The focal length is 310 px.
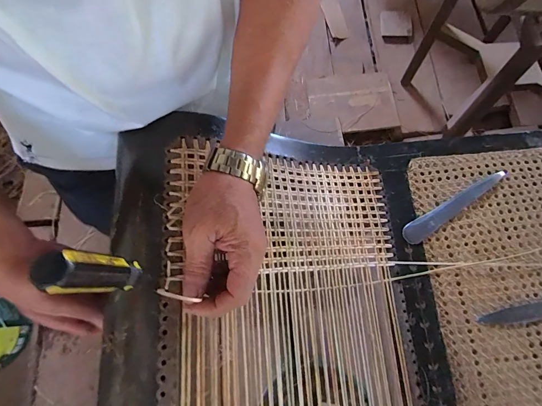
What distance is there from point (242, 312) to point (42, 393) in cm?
114.3

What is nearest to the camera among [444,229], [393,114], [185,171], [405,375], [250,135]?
[250,135]

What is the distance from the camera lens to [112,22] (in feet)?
0.785

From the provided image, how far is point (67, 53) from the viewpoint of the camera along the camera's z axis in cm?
26.1

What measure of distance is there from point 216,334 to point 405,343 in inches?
9.93

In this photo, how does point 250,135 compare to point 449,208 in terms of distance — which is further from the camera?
point 449,208

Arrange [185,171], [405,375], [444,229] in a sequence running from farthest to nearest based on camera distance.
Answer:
[444,229] → [405,375] → [185,171]

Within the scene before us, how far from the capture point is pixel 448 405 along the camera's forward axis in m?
0.378

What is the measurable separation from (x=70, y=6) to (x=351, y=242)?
37.3cm

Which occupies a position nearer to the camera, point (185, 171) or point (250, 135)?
point (250, 135)

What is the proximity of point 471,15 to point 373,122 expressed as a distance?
2.968 ft

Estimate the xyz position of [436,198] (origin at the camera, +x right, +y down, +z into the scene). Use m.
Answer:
(0.248, -0.006, 0.449)

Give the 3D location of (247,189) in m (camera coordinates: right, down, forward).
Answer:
(-0.021, -0.013, 0.295)

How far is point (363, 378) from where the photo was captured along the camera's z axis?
1.228 feet

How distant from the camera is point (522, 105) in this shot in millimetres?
1238

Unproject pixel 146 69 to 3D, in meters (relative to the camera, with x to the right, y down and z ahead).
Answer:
(-0.113, -0.121, 0.293)

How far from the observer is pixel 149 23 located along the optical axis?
0.258m

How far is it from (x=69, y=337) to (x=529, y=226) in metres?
1.306

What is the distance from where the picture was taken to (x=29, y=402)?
3.503 feet

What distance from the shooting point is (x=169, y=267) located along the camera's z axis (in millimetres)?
319

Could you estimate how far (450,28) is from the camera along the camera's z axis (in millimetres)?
1139

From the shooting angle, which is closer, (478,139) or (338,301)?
(338,301)

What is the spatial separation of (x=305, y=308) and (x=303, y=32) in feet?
0.993
